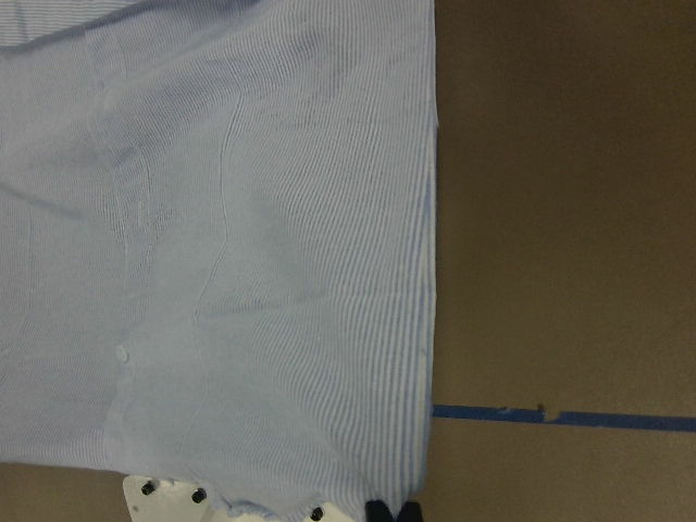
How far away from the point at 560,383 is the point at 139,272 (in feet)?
1.07

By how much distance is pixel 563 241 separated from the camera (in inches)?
12.16

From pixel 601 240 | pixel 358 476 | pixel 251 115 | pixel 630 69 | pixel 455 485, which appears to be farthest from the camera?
pixel 455 485

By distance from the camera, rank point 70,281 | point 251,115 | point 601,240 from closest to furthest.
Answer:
point 601,240, point 251,115, point 70,281

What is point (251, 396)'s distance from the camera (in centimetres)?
34.9

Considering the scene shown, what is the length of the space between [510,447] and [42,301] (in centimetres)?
41.2

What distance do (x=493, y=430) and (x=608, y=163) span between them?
7.61 inches

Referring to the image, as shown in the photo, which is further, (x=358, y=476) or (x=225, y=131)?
(x=225, y=131)

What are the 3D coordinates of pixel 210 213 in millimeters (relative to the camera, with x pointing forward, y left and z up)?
(373, 103, 34)

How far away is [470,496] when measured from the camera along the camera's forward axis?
374mm

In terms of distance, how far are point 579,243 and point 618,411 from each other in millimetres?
113

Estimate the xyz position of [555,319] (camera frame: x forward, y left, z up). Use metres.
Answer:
(0.322, -0.132, -0.038)

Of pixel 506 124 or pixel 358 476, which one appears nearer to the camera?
pixel 358 476

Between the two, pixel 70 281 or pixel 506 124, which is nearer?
pixel 506 124

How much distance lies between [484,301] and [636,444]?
13.1 cm

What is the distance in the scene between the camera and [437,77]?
1.019 ft

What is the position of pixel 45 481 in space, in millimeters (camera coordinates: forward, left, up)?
(532, 324, -236)

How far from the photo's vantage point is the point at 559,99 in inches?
11.43

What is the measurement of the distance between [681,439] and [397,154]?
9.92 inches

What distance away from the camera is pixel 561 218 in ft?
1.00

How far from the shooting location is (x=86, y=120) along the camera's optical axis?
39.4 cm

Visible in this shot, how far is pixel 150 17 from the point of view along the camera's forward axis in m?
0.36

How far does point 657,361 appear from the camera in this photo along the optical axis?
306 millimetres
